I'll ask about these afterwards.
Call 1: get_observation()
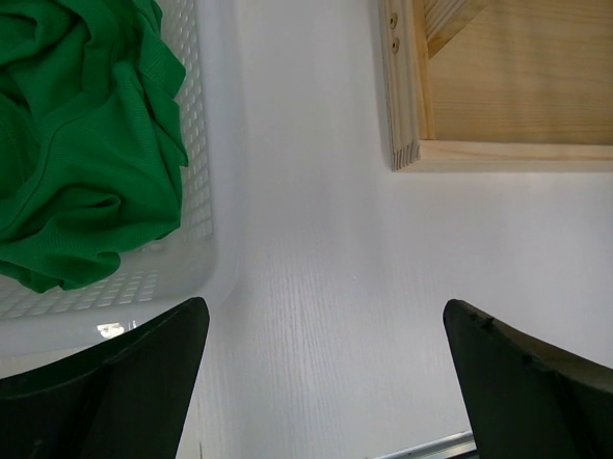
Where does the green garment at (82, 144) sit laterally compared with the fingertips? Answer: Left 14 centimeters
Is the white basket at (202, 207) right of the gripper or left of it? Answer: Left
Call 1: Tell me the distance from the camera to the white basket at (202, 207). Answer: 25 centimeters
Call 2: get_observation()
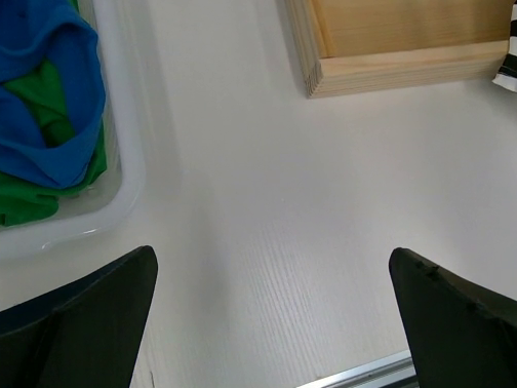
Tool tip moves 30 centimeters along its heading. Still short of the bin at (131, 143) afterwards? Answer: No
